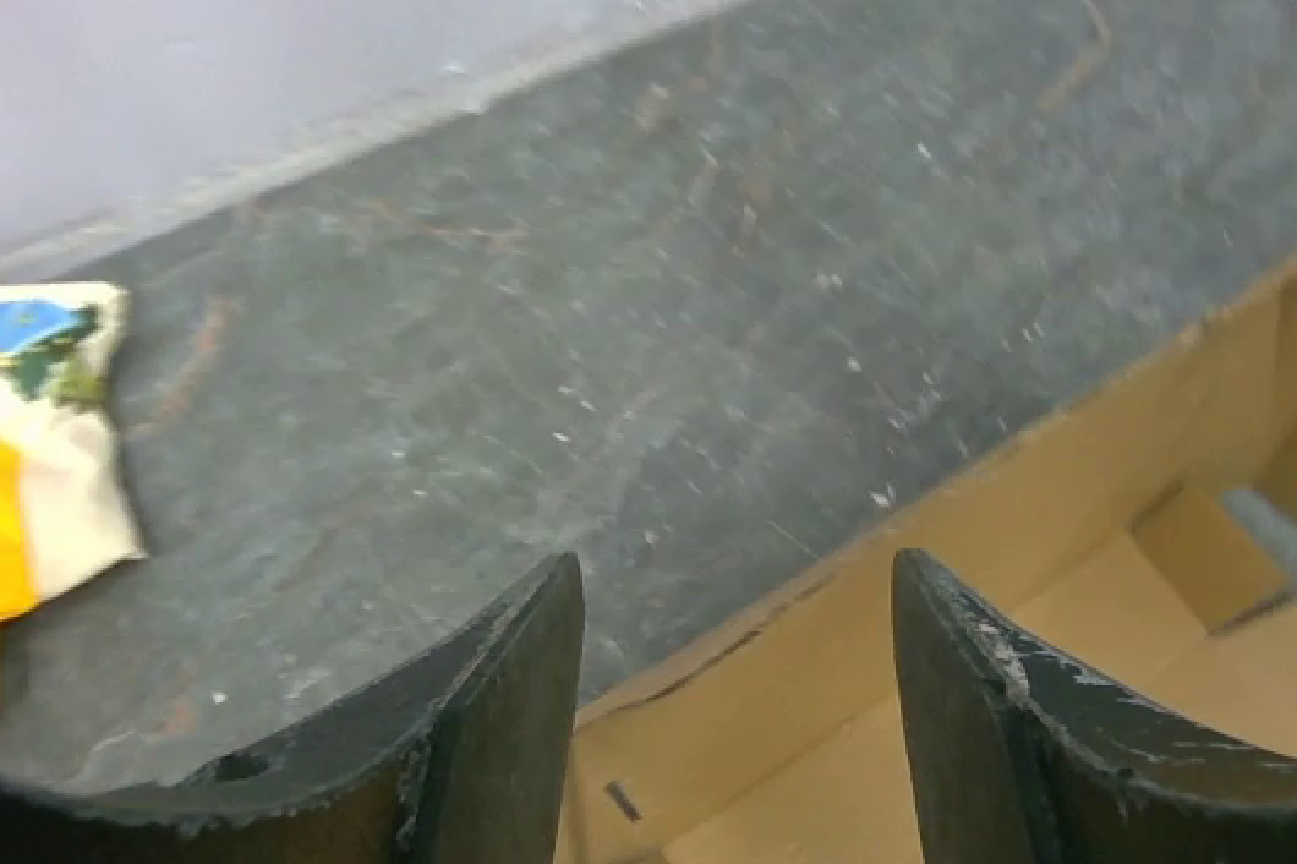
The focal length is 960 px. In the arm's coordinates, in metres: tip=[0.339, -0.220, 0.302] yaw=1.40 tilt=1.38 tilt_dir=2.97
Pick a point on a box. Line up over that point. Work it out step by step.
Box: pixel (742, 769)
Going straight down, the gripper lands at: (733, 819)
Offset right in the image ~ 0.004 m
Offset up in the image ~ 0.013 m
Image right, in the arm's axes = (cos(yaw), sin(yaw)) = (cos(1.40), sin(1.40)) = (0.170, 0.985)
Image up, in the arm's axes = (-sin(yaw), cos(yaw)) = (-0.985, 0.170)
Move = offset right * image right + offset up * image up = 0.004 * (0.170, 0.985) + 0.013 * (-0.985, 0.170) = (-0.012, 0.006) m
Goal = tip + move = (0.339, -0.220) + (-0.012, 0.006) = (0.327, -0.214) m
Length of the move = sqrt((-0.012)**2 + 0.006**2) = 0.013 m
Lined up before moving (within 0.02 m)? 0.013 < 0.02, so yes
